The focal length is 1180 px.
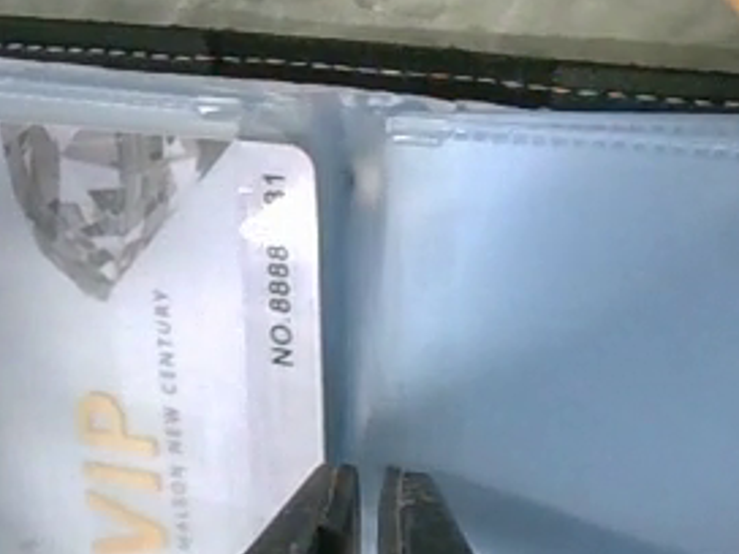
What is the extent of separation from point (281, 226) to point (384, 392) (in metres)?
0.025

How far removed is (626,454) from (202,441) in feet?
0.184

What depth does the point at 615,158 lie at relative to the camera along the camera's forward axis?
0.129 metres

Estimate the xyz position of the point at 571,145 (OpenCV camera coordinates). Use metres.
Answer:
(0.022, -0.014, 0.130)

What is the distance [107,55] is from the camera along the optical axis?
150mm

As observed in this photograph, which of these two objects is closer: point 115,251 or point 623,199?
point 623,199

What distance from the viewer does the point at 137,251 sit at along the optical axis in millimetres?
152

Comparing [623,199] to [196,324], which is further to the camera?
[196,324]

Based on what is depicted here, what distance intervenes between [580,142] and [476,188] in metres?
0.013

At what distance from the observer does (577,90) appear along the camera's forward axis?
0.424 ft

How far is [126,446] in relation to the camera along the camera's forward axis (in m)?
0.163

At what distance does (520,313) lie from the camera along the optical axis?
13.9 cm

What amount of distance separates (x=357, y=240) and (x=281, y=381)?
0.84 inches

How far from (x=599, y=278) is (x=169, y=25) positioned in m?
0.063

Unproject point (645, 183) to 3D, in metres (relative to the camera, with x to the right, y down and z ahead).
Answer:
(0.030, -0.010, 0.129)

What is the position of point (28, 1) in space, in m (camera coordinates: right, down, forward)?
(-0.044, -0.036, 0.158)

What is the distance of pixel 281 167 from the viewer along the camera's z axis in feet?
0.462

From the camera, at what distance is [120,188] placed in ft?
0.491

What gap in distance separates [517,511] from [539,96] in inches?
2.06

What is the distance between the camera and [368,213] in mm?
143
